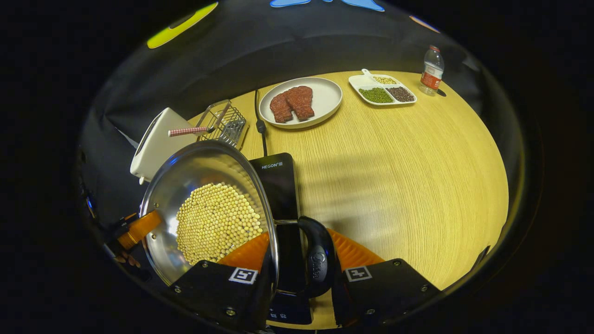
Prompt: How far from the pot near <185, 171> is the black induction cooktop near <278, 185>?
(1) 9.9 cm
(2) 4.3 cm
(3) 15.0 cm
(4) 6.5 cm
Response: (3)

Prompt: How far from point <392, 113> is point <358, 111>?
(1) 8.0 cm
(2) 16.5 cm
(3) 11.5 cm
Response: (1)

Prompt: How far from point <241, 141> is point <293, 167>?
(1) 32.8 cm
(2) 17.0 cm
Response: (2)

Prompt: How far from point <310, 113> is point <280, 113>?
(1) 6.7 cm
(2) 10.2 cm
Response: (1)

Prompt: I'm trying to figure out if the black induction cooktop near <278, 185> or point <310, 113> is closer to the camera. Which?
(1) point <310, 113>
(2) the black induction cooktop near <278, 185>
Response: (2)

